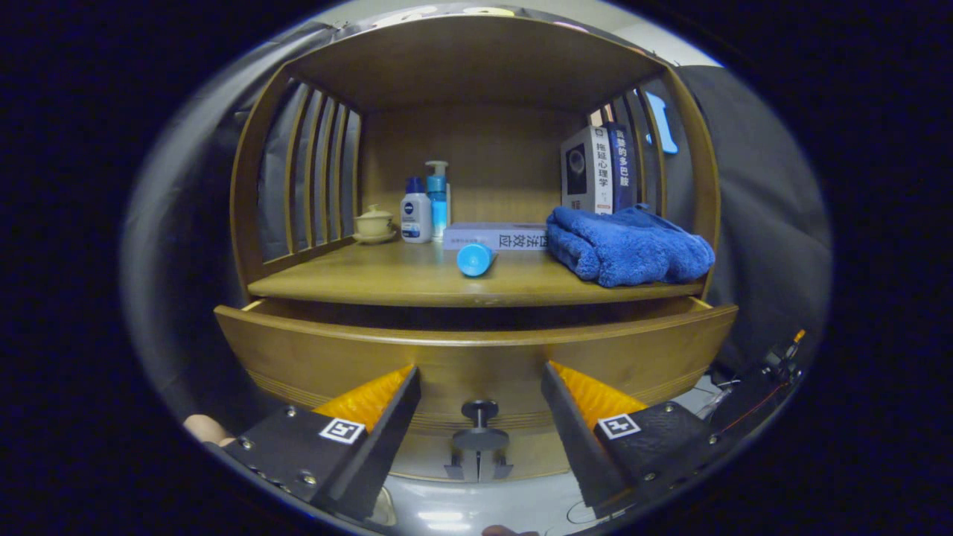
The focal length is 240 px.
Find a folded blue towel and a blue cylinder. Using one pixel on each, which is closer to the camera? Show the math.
Folded blue towel: at (629, 245), depth ≈ 18.8 cm
Blue cylinder: at (475, 259), depth ≈ 22.6 cm
Comparison: 18.8 < 22.6
Closer: folded blue towel
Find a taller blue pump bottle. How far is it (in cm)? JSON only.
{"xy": [437, 198], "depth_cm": 43.1}
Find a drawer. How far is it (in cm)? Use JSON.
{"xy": [477, 356], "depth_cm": 13.9}
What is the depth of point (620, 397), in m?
0.088
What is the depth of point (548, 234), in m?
0.363
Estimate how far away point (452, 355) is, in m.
0.138
